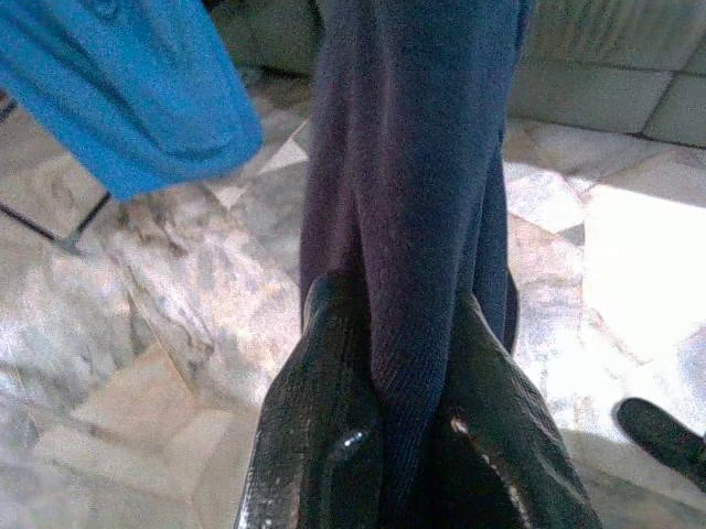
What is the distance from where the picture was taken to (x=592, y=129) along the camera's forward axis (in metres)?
0.95

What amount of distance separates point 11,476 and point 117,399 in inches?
9.34

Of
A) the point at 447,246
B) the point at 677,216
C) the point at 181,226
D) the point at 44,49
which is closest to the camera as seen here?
the point at 447,246

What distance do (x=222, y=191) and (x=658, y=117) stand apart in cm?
95.3

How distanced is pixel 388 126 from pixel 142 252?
3.684 ft

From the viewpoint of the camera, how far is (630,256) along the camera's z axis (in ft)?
2.78

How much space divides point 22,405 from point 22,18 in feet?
2.46

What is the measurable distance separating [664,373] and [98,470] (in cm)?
103.6

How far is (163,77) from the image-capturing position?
2.496 feet

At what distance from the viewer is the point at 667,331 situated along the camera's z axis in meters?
0.77

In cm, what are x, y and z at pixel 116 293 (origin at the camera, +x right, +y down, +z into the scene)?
(-55.3, 6.8, 102.3)

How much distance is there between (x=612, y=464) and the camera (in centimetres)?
69.2

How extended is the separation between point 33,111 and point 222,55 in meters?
0.32

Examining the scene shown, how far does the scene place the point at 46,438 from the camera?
0.89 m

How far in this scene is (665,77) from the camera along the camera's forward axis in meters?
0.77

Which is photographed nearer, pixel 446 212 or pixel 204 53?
pixel 446 212

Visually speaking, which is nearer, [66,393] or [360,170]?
[360,170]

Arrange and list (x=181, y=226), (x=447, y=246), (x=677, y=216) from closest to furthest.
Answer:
(x=447, y=246) → (x=677, y=216) → (x=181, y=226)

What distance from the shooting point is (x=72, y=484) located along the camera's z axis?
2.771ft

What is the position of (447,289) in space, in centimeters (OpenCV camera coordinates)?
(1.2, 0.3, 6.1)

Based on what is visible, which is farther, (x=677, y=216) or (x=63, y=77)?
(x=677, y=216)

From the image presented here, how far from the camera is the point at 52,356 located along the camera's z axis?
0.98 m

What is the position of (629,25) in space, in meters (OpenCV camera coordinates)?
(0.436, -0.381, 0.708)
